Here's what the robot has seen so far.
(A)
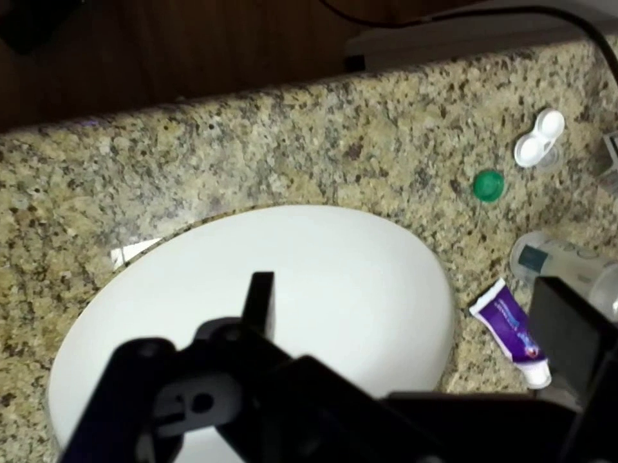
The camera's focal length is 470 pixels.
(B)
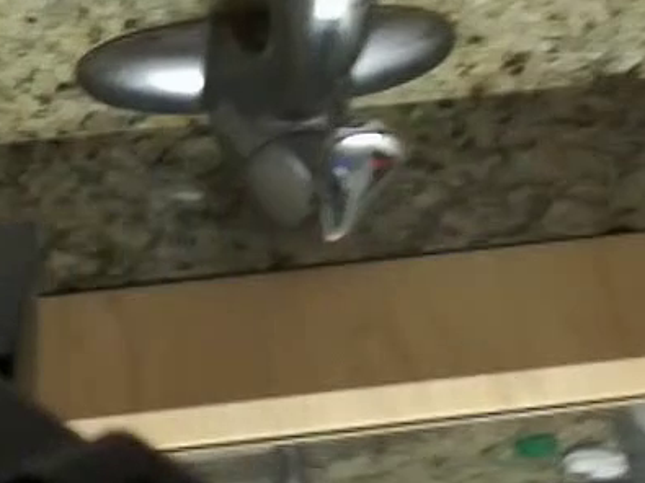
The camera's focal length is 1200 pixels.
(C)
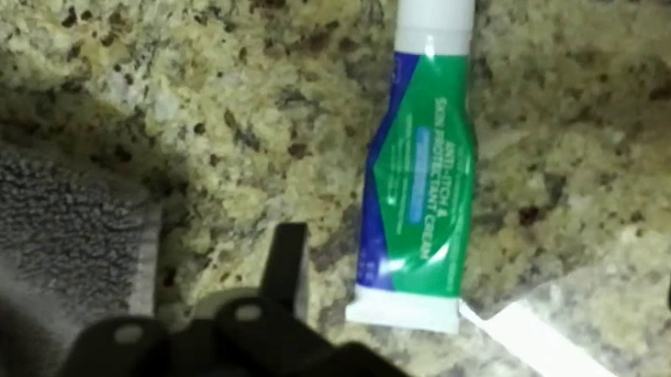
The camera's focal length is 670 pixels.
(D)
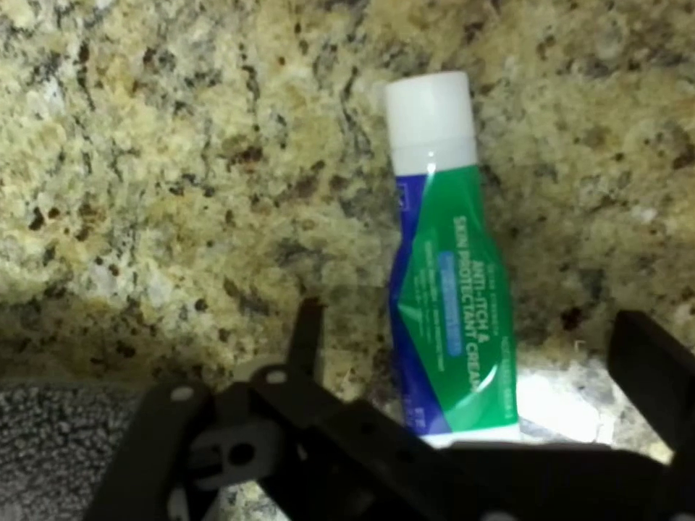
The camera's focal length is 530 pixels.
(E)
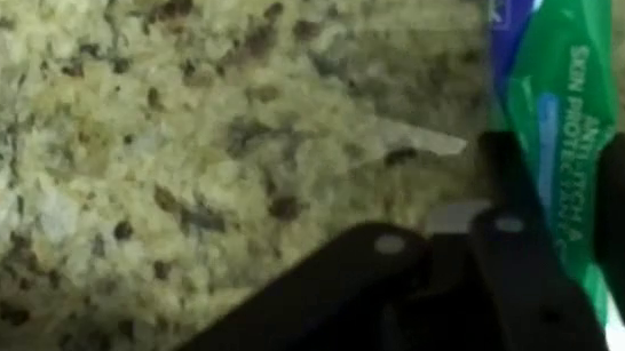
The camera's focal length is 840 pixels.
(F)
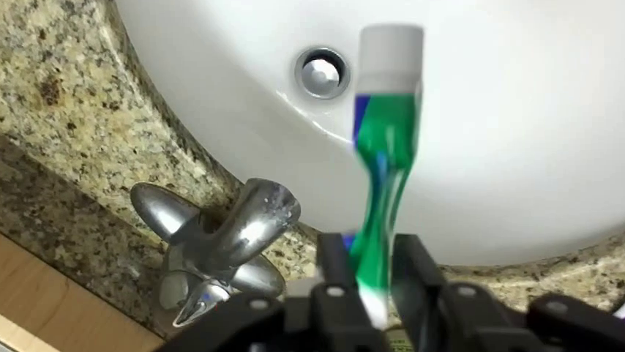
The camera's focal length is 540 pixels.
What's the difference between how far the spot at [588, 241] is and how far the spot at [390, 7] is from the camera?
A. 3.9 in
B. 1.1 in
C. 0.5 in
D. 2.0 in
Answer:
D.
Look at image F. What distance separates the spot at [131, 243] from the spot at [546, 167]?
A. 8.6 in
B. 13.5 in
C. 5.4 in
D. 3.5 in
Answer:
B.
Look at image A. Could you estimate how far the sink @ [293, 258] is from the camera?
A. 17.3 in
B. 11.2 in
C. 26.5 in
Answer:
A.
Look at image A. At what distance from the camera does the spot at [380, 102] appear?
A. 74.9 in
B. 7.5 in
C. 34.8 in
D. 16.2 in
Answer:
D.
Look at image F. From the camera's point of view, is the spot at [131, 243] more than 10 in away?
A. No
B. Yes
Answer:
B.
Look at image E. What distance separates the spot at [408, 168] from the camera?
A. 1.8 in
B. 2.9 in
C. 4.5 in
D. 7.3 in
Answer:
D.
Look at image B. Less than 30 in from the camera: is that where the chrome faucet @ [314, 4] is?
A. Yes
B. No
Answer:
A.
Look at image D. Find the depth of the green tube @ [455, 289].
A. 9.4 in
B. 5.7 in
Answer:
B.
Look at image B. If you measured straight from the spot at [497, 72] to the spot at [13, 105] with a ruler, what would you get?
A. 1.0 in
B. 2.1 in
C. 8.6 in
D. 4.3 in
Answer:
C.
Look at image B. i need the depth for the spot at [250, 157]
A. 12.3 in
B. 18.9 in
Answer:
B.
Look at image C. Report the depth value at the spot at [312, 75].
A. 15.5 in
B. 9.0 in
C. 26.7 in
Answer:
B.
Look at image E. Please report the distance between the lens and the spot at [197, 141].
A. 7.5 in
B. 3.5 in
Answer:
A.
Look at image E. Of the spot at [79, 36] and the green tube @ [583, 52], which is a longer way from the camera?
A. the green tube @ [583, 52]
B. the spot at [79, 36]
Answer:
B.
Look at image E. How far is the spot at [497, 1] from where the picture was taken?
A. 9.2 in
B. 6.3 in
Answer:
B.
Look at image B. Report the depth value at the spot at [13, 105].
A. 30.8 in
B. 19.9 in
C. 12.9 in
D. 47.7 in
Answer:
B.
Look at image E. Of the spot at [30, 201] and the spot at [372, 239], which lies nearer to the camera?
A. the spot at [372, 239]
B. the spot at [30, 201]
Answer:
A.
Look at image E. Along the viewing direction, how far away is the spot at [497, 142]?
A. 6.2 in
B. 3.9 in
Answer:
A.
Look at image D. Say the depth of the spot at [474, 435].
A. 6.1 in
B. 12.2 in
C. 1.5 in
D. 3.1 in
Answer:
A.
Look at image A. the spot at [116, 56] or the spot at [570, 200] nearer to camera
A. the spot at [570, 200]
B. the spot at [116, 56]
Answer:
A.
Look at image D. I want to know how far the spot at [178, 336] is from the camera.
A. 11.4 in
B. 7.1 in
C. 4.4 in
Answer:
B.
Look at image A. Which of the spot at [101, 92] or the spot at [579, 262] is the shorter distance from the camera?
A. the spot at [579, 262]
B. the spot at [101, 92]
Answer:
A.
